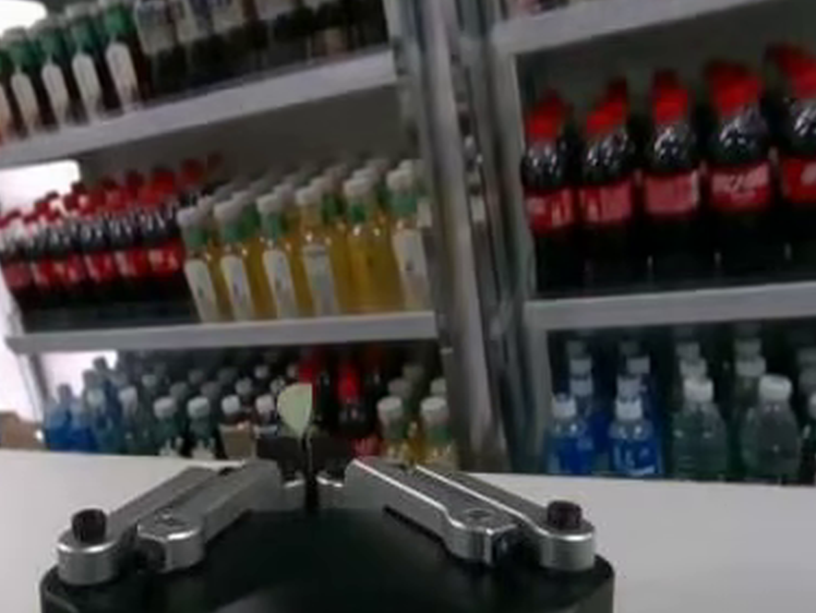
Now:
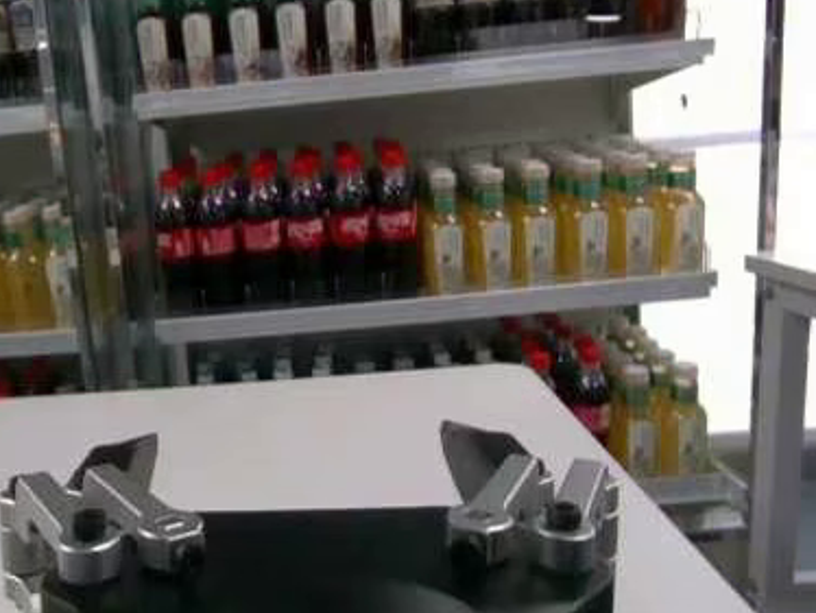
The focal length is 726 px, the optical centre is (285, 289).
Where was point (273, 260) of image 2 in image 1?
[689, 226]
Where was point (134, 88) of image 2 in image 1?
[495, 16]
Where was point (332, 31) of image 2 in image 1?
out of view
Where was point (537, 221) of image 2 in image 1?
out of view
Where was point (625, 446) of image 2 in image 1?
out of view
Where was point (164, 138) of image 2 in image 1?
[521, 71]
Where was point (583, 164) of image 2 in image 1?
out of view
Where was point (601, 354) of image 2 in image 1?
out of view
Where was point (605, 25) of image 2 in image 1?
out of view
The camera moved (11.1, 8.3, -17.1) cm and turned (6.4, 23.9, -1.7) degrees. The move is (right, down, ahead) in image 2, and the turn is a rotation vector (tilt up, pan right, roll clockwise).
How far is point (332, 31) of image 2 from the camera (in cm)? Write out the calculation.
In image 1: out of view, so can't triangulate
Depth ≈ 110.6 cm
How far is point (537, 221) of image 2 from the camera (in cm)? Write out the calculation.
In image 1: out of view, so can't triangulate
Depth ≈ 110.9 cm
